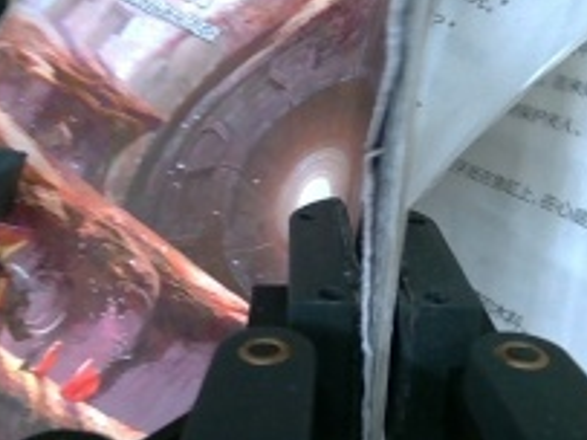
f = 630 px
Of the printed pages at (562, 134) and the point at (120, 282), nearest the camera position is the printed pages at (562, 134).
Measured point to point, the printed pages at (562, 134) and the point at (120, 282) are 10 cm apart.
The point at (579, 302) lies at roughly 12 cm from the camera.
The distance from the camera to the point at (10, 256) is 16 cm.
From the viewpoint of this photo, the point at (466, 123) is 12 cm away.
